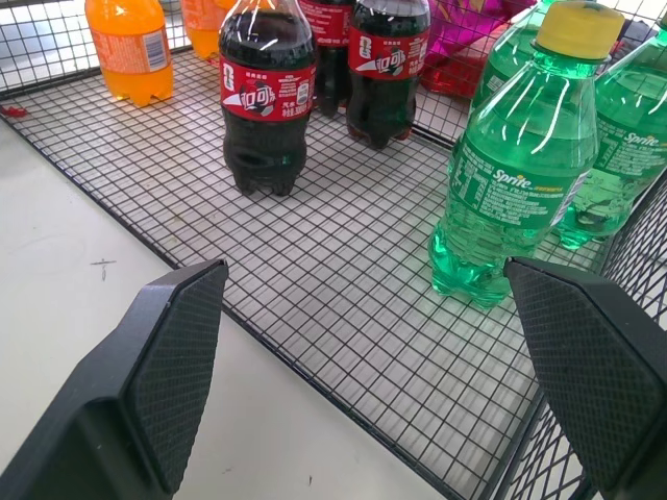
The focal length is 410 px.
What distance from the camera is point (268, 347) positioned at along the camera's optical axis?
23.3 cm

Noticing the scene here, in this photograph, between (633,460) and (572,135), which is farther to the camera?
(572,135)

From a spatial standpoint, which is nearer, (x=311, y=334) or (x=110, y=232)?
(x=311, y=334)

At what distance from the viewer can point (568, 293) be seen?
7.8cm

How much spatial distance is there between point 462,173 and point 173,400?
7.23 inches

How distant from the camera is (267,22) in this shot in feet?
0.793

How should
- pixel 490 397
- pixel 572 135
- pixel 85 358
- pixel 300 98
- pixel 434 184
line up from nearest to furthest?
pixel 85 358 < pixel 572 135 < pixel 490 397 < pixel 300 98 < pixel 434 184

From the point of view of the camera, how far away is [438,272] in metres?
0.255

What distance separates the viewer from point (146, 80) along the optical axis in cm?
36.9

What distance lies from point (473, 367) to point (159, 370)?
0.214 metres

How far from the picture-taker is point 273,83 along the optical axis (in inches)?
9.94

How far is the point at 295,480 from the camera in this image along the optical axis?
188 millimetres

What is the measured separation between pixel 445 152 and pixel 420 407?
0.261 m

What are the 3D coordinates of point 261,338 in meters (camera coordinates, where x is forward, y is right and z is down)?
(0.236, -0.039, 0.051)

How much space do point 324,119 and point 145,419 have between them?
39.3 cm

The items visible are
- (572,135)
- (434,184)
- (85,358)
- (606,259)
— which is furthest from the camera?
(434,184)

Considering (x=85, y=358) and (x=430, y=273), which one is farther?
(x=430, y=273)

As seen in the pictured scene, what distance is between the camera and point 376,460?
0.650 ft

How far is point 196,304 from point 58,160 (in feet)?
1.059

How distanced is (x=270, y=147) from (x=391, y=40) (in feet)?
0.405

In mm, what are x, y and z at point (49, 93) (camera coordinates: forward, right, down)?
(405, -278, -156)

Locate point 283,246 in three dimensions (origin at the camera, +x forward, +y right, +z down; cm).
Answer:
(29.1, -3.2, -0.2)

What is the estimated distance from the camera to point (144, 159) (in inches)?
13.61
